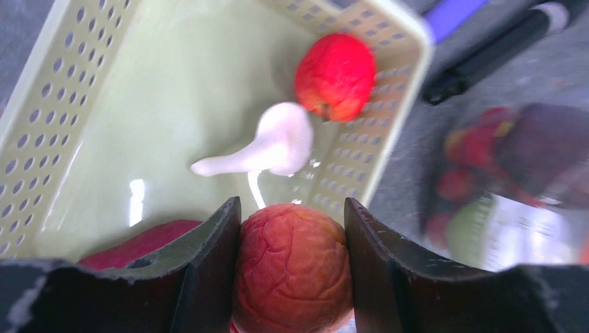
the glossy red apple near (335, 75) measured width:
59 millimetres
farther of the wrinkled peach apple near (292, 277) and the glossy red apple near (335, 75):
the glossy red apple
